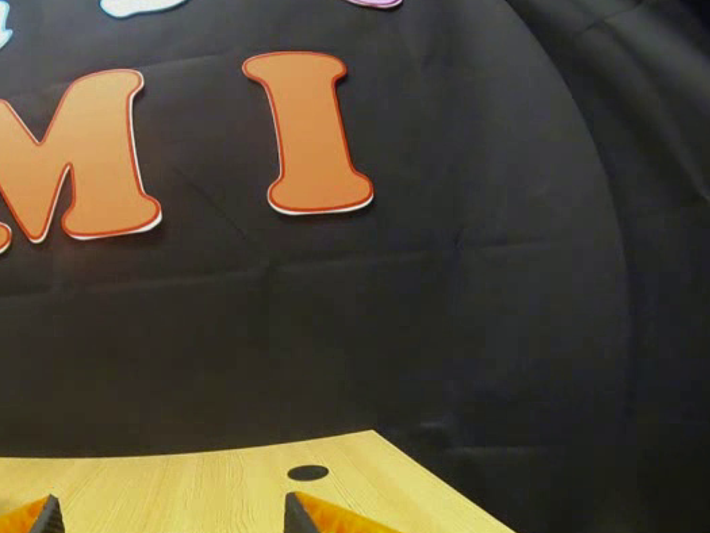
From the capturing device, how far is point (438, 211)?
2.269 feet

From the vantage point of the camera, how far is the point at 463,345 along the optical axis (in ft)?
2.295

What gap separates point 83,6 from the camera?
57.0 cm

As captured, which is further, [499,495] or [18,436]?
[499,495]

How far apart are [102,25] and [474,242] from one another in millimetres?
758

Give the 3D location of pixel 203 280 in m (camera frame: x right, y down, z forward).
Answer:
(-0.215, 0.022, 0.593)

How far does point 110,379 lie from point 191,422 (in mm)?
149

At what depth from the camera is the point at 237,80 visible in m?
0.620

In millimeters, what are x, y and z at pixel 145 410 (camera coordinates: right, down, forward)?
(-308, 251, 569)

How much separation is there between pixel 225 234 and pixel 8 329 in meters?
0.392

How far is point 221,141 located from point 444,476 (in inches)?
28.74

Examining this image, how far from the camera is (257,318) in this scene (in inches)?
24.18

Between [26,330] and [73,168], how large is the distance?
30.7 cm

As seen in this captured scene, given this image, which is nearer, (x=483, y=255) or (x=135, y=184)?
(x=135, y=184)

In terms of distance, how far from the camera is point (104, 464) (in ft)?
1.680

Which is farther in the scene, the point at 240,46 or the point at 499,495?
the point at 499,495

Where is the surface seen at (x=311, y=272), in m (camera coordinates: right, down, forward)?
(-0.063, 0.010, 0.635)

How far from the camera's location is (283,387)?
626 millimetres

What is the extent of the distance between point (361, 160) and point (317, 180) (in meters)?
0.084

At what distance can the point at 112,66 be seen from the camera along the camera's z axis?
571mm

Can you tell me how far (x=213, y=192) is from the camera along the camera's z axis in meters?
0.597

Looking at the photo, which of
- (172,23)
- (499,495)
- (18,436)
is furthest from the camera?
(499,495)

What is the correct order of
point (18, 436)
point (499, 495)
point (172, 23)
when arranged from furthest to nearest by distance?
point (499, 495) → point (172, 23) → point (18, 436)
